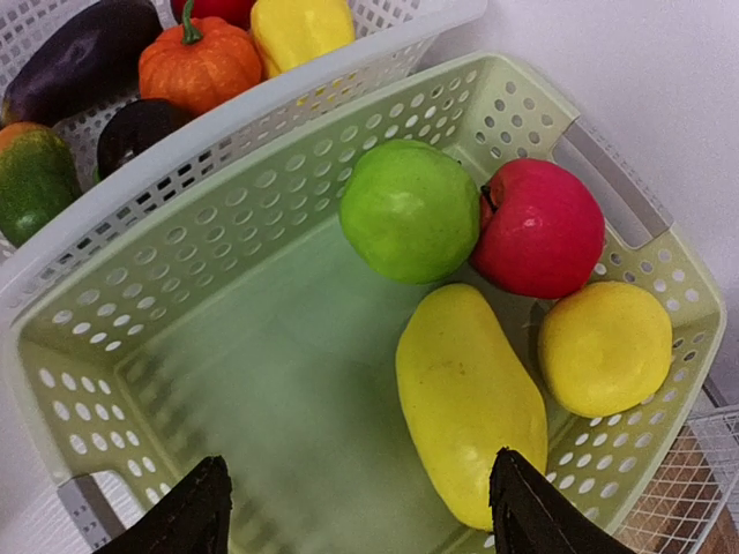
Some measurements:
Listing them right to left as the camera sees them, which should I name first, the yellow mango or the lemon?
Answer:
The lemon
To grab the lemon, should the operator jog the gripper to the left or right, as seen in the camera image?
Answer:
Right
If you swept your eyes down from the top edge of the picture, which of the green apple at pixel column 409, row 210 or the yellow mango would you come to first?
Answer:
The green apple
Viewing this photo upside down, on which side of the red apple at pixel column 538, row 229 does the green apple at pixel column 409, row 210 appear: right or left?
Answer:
Right
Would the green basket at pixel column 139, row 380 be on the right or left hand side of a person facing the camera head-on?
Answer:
Right
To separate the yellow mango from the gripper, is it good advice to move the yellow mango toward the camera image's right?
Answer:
Yes
